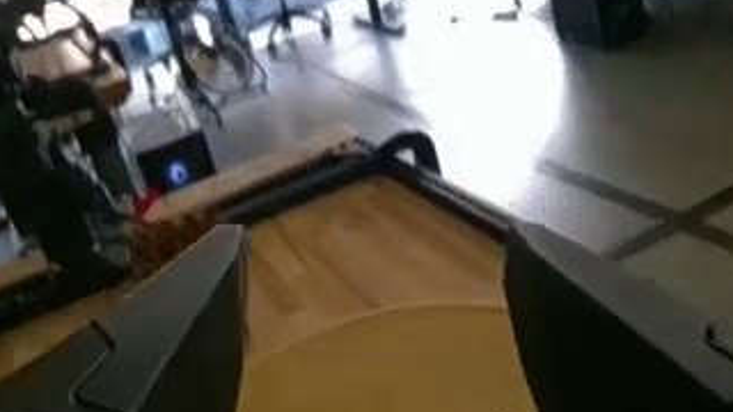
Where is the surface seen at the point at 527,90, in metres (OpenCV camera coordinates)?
(0.716, -0.521, 3.338)

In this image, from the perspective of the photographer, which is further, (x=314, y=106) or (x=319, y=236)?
(x=314, y=106)

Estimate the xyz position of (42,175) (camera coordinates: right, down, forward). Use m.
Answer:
(-0.272, -0.026, 0.607)

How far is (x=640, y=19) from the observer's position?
3.619m

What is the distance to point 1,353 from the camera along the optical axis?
0.733 meters

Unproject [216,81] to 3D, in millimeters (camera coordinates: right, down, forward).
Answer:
(-883, -733, 4276)

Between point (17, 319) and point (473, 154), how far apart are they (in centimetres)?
226.8

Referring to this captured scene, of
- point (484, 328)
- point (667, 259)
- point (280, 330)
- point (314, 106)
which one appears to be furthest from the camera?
point (314, 106)

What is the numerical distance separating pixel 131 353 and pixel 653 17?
4098mm

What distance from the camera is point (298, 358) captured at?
626 millimetres

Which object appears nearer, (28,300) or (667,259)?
(28,300)

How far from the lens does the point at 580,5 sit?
11.871 ft

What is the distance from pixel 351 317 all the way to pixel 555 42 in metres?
3.466

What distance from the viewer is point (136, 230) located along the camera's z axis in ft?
2.669

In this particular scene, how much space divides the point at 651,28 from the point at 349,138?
10.267 feet

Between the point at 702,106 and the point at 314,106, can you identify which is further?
the point at 314,106

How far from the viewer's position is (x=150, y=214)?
850mm

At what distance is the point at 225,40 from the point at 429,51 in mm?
1199

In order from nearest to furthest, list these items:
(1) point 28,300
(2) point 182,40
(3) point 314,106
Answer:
1. (1) point 28,300
2. (3) point 314,106
3. (2) point 182,40

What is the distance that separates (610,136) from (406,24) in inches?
86.66

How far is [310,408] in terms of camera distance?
1.871ft

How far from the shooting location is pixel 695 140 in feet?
8.441

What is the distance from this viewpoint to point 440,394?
552 mm
